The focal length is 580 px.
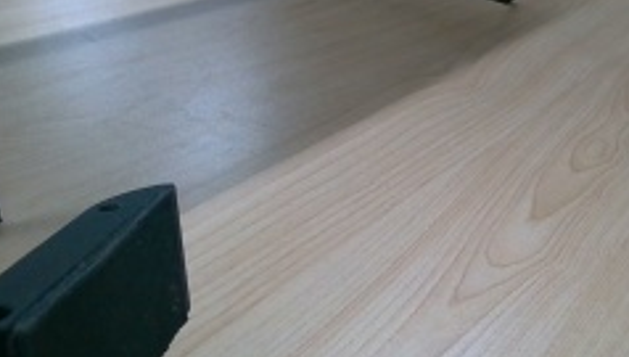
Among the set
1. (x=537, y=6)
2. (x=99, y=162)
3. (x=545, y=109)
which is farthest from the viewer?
(x=537, y=6)

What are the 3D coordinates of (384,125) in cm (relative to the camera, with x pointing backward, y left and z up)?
(-40.2, -5.0, 3.7)

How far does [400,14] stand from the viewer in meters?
0.588

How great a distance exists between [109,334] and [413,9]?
58.3cm

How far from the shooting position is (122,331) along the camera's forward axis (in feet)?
0.249

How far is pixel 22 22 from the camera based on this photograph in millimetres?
522

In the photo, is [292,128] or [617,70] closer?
[292,128]

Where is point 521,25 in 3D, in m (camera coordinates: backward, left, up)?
(-0.584, -0.220, 0.163)

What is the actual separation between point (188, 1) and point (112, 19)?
0.268ft

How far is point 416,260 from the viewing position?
0.292m

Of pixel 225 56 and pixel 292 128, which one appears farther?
pixel 225 56

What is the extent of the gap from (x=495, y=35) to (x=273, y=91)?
251mm

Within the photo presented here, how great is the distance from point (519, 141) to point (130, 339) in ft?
1.177

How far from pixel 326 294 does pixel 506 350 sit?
0.085 meters

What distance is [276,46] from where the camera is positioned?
505 mm

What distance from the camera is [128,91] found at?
1.405 ft

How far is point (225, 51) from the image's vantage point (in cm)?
49.3

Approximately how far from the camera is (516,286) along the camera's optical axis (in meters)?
0.277

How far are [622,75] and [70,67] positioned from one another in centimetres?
46.3

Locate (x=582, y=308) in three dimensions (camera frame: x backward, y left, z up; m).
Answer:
(-0.265, -0.130, -0.063)

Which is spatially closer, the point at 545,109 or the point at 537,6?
the point at 545,109

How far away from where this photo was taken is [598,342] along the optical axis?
24.9 cm

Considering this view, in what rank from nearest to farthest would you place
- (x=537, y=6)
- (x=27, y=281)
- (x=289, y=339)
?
(x=27, y=281) → (x=289, y=339) → (x=537, y=6)
